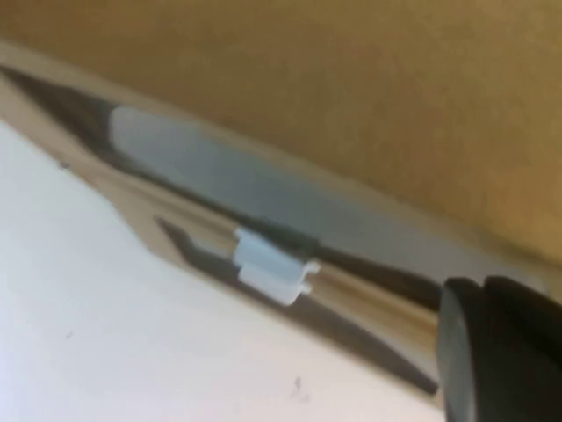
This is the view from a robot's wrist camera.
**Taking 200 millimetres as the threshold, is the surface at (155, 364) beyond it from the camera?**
Yes

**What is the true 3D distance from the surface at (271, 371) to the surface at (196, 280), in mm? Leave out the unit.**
95

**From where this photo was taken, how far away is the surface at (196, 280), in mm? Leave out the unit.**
423

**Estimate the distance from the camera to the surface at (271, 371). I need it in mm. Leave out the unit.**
382

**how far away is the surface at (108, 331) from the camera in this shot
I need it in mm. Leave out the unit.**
425

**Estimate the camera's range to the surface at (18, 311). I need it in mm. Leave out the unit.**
451

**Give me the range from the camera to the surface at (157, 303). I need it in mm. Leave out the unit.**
423

